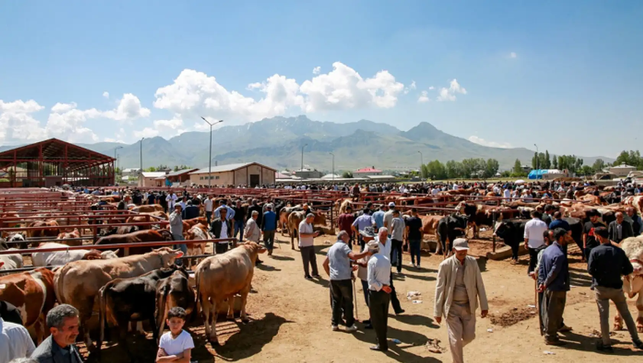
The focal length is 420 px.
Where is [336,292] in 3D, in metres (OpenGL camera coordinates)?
(0.29, -2.15, -8.20)

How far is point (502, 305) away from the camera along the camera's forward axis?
933 cm

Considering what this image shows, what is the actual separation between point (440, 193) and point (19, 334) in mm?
23499

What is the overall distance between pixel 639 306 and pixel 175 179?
79398 mm

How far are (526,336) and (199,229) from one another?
9016 millimetres

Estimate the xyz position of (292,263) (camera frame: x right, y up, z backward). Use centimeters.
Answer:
(-97, -275, -1420)

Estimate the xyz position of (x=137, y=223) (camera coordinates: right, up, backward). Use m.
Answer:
(-4.93, -1.12, -11.31)

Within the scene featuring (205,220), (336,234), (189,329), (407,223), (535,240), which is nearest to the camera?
(189,329)

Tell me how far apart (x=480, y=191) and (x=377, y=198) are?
507 inches

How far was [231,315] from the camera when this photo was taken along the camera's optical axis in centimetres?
855

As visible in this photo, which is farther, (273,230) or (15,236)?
(273,230)

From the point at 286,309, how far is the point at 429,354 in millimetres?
3511

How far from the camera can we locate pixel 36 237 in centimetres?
1234

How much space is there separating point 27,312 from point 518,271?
11990mm

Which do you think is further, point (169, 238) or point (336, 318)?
point (169, 238)

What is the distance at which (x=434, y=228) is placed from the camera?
1642 cm

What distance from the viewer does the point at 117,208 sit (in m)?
19.3

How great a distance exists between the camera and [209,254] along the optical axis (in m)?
9.13

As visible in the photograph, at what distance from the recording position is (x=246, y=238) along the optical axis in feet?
45.1

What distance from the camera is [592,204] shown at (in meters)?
19.4

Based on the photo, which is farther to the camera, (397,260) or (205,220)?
(205,220)

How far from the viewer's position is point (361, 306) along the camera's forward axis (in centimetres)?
950

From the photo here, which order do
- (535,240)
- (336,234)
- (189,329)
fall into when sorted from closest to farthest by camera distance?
(189,329)
(535,240)
(336,234)
